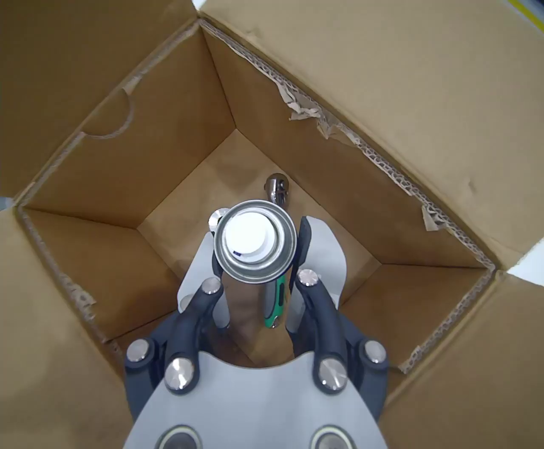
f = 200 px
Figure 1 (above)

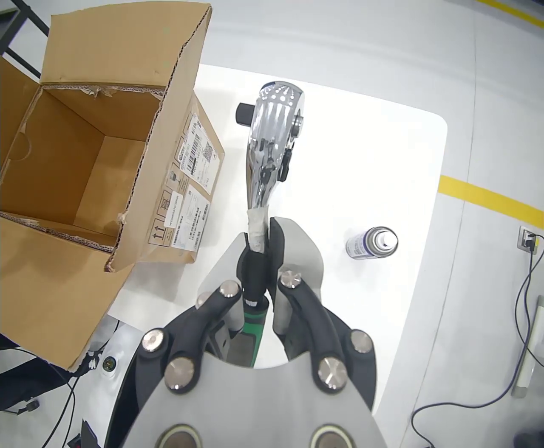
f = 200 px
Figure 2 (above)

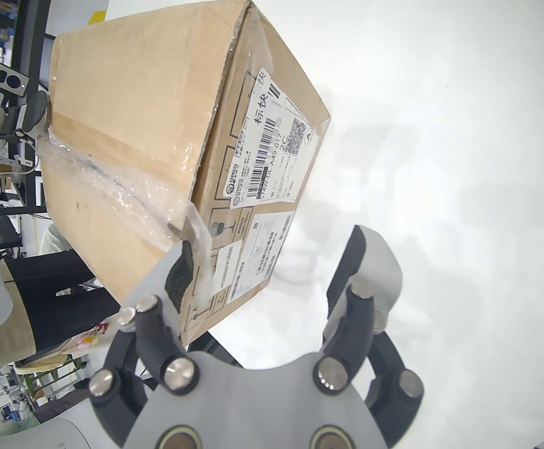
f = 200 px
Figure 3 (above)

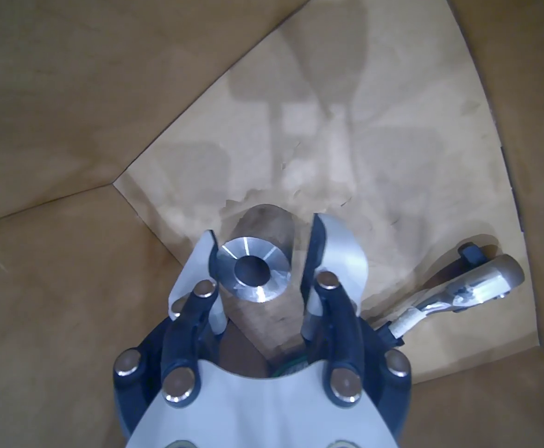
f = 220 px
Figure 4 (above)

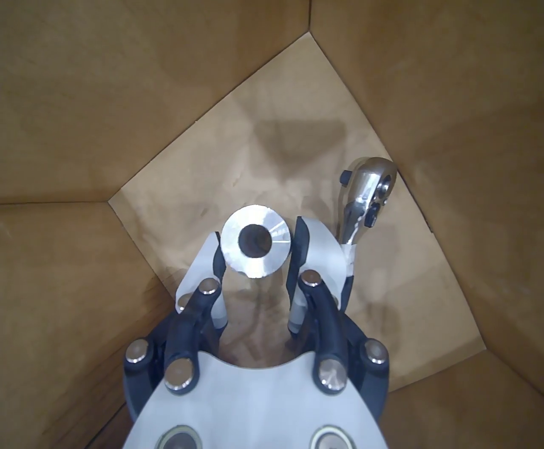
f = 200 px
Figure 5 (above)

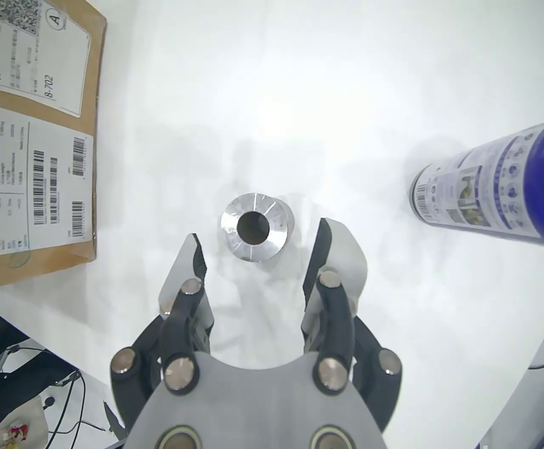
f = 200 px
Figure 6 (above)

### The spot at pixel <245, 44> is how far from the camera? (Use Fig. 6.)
About 148 mm

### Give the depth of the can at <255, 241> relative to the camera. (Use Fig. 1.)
About 103 mm

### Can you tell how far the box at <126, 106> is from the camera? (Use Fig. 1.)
About 169 mm

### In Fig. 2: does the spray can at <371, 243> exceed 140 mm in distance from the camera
Yes

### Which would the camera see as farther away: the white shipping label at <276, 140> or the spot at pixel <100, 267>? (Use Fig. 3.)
The spot at pixel <100, 267>

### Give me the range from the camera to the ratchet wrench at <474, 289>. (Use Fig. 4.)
About 125 mm

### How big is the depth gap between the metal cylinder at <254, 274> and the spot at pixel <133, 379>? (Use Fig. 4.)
About 47 mm

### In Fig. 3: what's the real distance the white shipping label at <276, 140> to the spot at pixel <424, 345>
About 262 mm

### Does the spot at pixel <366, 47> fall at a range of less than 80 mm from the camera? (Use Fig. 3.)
No

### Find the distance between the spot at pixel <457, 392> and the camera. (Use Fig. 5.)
About 148 mm

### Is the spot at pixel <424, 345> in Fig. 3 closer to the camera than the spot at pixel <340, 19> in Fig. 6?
No

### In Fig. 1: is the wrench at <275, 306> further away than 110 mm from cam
Yes

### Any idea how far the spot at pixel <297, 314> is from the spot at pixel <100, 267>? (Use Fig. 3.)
About 241 mm

